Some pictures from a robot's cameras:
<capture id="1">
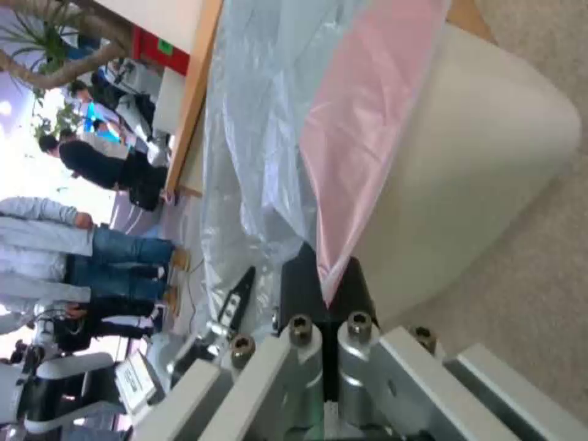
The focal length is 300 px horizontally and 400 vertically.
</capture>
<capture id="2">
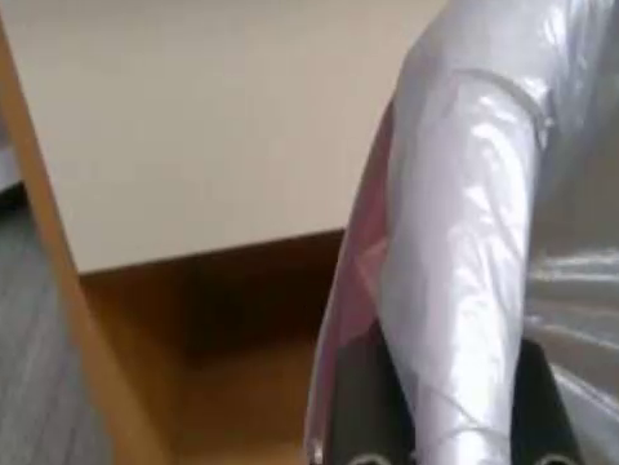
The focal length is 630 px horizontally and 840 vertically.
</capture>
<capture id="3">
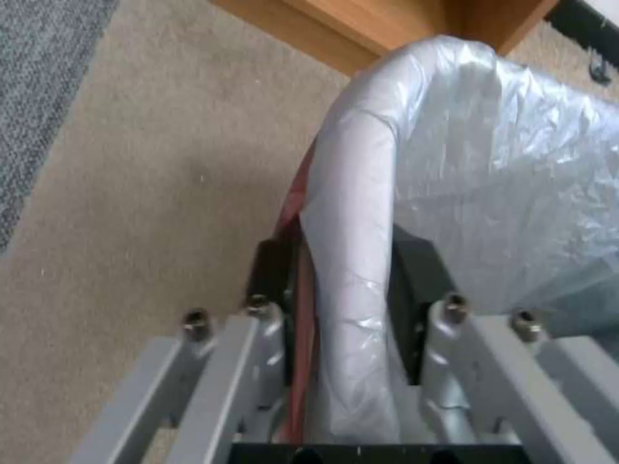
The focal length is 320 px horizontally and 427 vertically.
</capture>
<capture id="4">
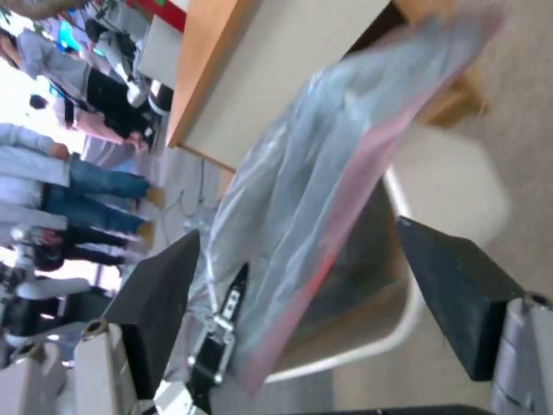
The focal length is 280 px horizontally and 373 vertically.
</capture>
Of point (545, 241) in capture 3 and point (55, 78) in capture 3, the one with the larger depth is point (55, 78) in capture 3.
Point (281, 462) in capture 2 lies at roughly 2 feet from the camera.
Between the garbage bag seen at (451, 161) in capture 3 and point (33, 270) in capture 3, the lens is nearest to the garbage bag seen at (451, 161) in capture 3.
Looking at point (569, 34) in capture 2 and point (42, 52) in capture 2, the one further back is point (42, 52) in capture 2.
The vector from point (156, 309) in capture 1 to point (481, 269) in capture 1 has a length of 8 feet.
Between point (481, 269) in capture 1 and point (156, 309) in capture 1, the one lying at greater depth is point (156, 309) in capture 1.
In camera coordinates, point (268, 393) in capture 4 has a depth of 3 feet.
